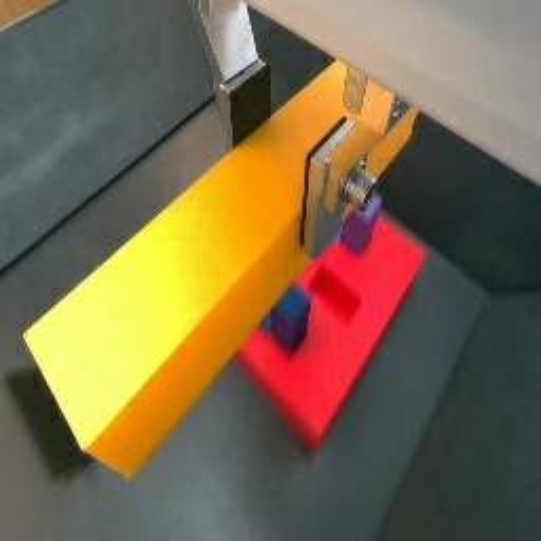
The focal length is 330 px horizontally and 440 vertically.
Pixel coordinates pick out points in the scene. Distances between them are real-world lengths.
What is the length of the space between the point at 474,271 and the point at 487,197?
8.6cm

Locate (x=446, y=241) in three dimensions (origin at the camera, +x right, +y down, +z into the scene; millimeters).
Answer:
(262, -30, 470)

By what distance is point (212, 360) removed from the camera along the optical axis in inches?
5.08

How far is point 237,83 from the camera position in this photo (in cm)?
13.7

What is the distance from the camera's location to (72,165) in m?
0.521

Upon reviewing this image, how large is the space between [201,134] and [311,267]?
12.16 inches

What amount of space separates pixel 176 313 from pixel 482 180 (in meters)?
0.431

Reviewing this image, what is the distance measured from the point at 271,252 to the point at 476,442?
0.327 m

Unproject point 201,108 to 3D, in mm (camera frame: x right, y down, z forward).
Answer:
(-121, -234, 633)

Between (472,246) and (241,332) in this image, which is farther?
(472,246)

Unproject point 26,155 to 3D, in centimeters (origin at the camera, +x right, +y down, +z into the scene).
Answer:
(-35.6, -12.9, 48.8)

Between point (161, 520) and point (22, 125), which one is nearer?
point (161, 520)

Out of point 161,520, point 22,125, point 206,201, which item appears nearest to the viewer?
point 206,201

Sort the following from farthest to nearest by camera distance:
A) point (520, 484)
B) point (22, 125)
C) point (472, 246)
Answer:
point (22, 125)
point (472, 246)
point (520, 484)

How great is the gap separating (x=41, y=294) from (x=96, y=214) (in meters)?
0.121

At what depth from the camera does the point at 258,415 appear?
1.291 ft

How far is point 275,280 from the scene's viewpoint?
14.3 centimetres

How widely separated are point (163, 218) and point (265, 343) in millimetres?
261

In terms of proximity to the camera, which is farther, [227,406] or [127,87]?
[127,87]

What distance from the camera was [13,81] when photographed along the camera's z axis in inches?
18.77

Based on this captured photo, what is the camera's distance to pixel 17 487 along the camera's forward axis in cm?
36.2

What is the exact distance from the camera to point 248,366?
15.34 inches

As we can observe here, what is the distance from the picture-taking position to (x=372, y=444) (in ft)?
1.241
